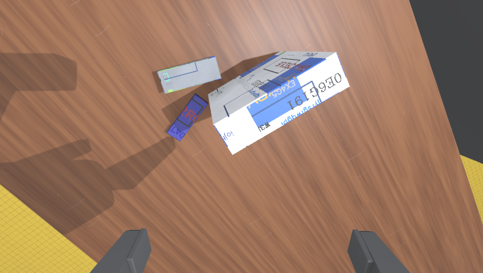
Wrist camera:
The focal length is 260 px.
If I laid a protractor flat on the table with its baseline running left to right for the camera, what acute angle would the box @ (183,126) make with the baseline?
around 51°
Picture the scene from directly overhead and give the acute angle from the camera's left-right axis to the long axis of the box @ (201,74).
around 14°
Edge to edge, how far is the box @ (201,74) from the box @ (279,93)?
around 1 cm
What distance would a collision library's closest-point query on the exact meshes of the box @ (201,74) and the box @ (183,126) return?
around 1 cm
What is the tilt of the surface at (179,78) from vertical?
around 90°
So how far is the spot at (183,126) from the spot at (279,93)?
around 16 cm
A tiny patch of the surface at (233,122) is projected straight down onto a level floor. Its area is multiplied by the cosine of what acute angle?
around 0°
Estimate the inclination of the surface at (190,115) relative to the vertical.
around 90°
